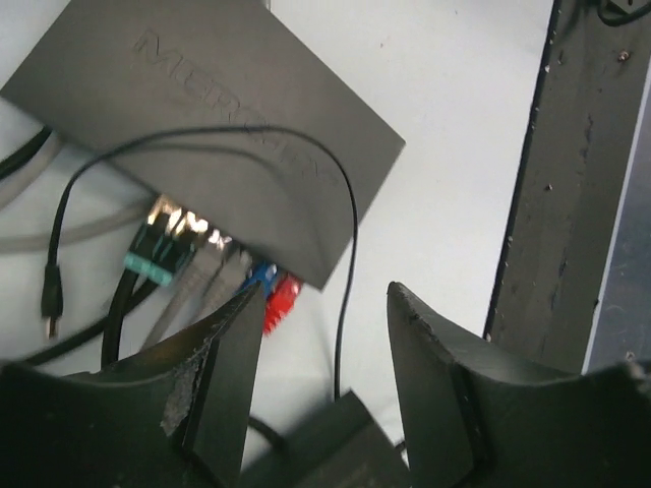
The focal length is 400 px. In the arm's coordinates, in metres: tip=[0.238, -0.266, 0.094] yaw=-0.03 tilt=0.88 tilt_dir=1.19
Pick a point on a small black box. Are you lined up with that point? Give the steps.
Small black box: at (331, 447)
Spot straight below the gripper: (278, 273)
Gap right in the picture ≈ 0.024 m
Gap up in the picture ≈ -0.095 m
Picture right, in the arm's axes = (cos(yaw), sin(yaw)) = (cos(-0.03), sin(-0.03)) = (1.000, -0.030)
Picture up, in the arm's axes = (-sin(yaw), cos(yaw)) = (0.030, 1.000)
Move = gap right · picture right + gap up · picture up = 0.024 · (1.000, -0.030) + (-0.095) · (0.030, 1.000) = (0.021, -0.096) m
Goal = tip + move = (0.238, -0.266) + (0.021, -0.096) = (0.259, -0.362) m
Distance to move = √(0.021² + (-0.096)²) = 0.098 m
Lined up (within 0.02 m)? 0.098 ≥ 0.02, so no
